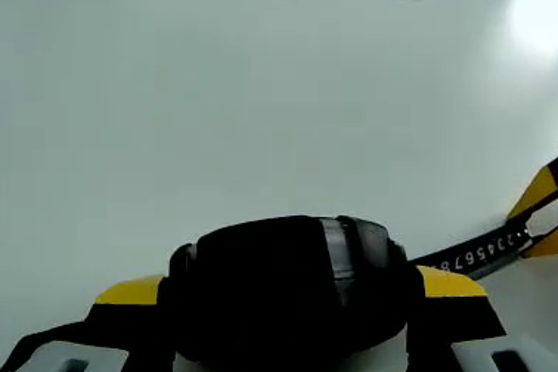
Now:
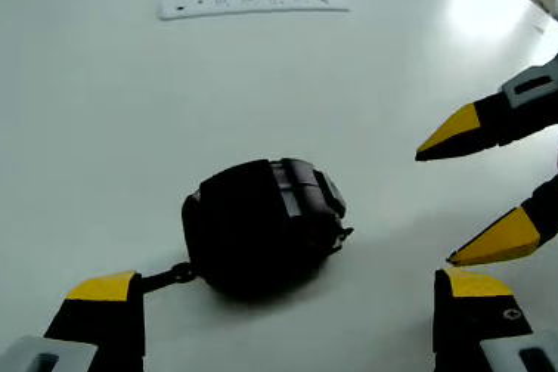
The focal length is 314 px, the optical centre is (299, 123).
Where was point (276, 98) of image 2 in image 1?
[324, 88]
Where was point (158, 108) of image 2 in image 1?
[179, 85]
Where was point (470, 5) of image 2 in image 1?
[534, 13]
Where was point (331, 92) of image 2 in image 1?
[389, 89]
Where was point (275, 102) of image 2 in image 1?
[321, 93]
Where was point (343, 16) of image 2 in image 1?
[407, 5]
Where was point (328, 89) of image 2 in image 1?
[386, 85]
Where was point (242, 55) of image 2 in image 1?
[289, 33]
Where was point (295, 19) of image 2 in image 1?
[355, 1]
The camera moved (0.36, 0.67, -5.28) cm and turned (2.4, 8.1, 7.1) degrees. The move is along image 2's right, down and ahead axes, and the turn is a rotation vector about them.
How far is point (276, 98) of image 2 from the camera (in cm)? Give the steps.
Match in image 1: (324, 88)
Lens distortion: small
Corrected for the turn = (324, 88) rotated by (-2.4, -8.1, -7.1) degrees = (276, 101)
Parallax in y = 101 − 98 = 3 px, too small to triangulate
Estimated depth ≈ 29.7 cm
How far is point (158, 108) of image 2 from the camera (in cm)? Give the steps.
Match in image 1: (179, 85)
Lens distortion: too large to triangulate
Estimated depth ≈ 26.0 cm
